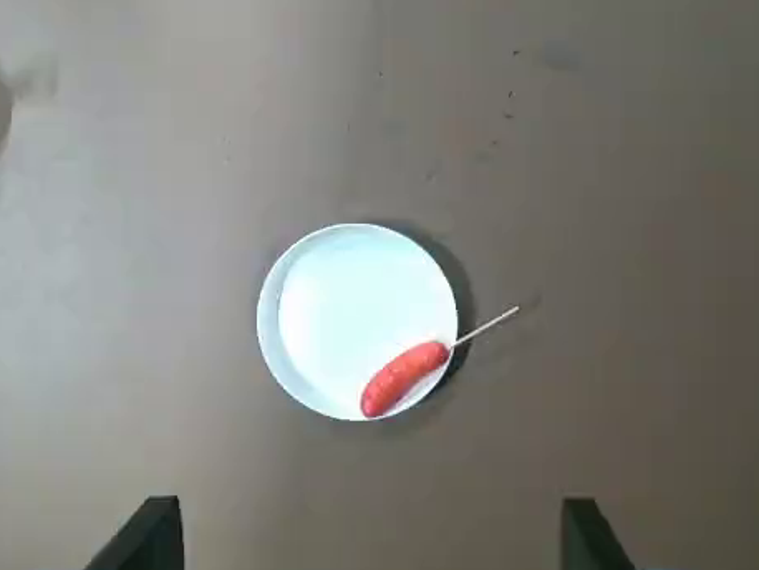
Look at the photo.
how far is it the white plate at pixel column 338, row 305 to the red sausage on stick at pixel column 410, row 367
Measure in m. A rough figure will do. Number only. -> 0.09
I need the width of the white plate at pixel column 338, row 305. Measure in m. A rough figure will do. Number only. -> 0.18
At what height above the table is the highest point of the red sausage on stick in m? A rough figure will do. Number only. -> 0.03
